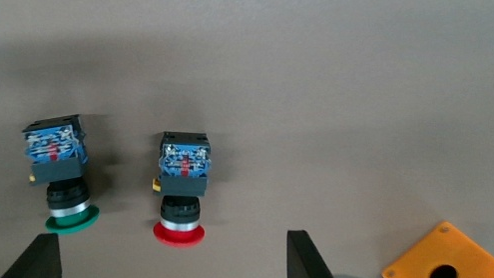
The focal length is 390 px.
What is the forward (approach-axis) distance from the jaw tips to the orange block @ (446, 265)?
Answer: 4.7 in
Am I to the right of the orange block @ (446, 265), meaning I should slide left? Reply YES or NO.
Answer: NO
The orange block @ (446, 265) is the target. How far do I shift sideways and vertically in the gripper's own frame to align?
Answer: right: 7.9 in; down: 3.3 in
